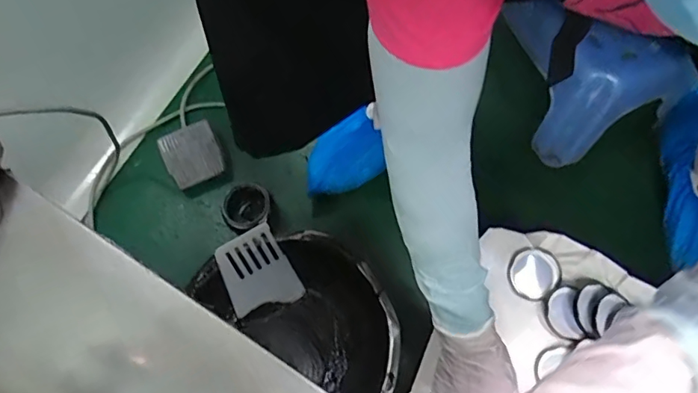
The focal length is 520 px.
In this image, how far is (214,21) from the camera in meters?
0.424

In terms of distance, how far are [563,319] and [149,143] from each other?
1.981 ft

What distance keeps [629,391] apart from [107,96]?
27.96 inches

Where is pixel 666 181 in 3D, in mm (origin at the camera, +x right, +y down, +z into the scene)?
(399, -19, 655)

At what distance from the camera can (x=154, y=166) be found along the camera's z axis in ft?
2.446

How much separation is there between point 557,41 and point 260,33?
0.881ft

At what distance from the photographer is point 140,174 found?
2.435 ft

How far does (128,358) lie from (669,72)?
0.645 metres

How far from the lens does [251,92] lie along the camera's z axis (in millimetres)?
502

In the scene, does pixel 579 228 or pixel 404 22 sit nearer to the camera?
pixel 404 22

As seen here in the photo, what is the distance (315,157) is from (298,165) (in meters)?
0.031

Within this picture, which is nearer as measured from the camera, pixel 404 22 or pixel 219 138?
pixel 404 22

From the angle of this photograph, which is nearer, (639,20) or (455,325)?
(639,20)

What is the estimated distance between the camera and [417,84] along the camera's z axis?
0.338 metres

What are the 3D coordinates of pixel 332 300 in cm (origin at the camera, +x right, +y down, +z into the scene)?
(-2.2, 13.3, 66.9)

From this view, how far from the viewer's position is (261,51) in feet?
1.570

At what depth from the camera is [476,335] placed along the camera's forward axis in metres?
0.470

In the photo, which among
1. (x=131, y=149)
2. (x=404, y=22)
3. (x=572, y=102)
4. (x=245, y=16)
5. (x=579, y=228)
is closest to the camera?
(x=404, y=22)

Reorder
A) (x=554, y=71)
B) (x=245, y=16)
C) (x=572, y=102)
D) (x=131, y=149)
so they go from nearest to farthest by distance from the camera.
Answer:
1. (x=245, y=16)
2. (x=554, y=71)
3. (x=572, y=102)
4. (x=131, y=149)

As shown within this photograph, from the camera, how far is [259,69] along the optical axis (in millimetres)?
491

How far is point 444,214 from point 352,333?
1.013ft

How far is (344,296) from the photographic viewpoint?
671mm

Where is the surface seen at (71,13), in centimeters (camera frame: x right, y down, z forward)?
(-29.9, -19.7, 56.3)
